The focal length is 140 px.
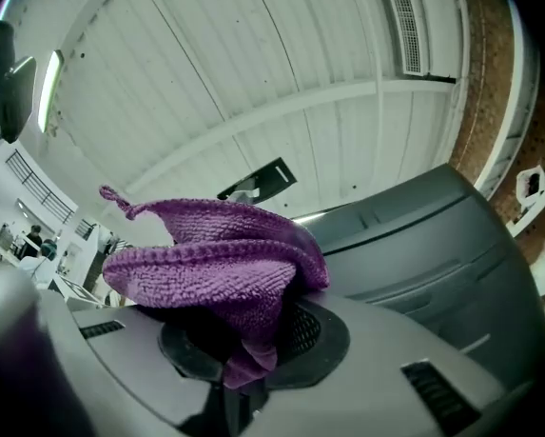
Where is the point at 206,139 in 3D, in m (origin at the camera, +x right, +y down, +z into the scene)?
(-0.582, -0.711, 1.100)

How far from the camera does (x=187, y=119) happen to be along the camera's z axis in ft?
3.48

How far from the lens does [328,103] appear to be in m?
1.04

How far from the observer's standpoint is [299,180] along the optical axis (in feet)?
5.70

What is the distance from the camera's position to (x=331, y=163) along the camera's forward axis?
1.55 m

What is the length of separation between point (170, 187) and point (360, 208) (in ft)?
6.98

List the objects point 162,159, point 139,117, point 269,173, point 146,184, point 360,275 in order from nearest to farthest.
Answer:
point 360,275 → point 269,173 → point 139,117 → point 162,159 → point 146,184

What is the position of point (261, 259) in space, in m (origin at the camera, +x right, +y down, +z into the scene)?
(-0.006, 0.022, 0.074)

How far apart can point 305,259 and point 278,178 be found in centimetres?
36.4

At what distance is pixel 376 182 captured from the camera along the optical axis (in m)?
1.77

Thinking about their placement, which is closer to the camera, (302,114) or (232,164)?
(302,114)

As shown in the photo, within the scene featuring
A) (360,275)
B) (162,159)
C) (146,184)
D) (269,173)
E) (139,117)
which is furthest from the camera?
(146,184)

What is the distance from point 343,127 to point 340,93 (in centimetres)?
41.7

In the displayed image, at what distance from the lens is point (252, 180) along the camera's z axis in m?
0.38

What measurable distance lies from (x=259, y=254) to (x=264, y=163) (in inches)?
62.70

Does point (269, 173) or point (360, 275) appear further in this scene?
point (269, 173)

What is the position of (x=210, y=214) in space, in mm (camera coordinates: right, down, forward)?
(-29, -2, 64)

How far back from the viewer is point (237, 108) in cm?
104.8

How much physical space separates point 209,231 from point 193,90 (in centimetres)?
151.5

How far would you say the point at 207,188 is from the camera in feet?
5.74

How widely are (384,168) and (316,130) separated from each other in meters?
1.11

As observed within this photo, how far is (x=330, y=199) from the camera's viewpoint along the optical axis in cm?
201.6
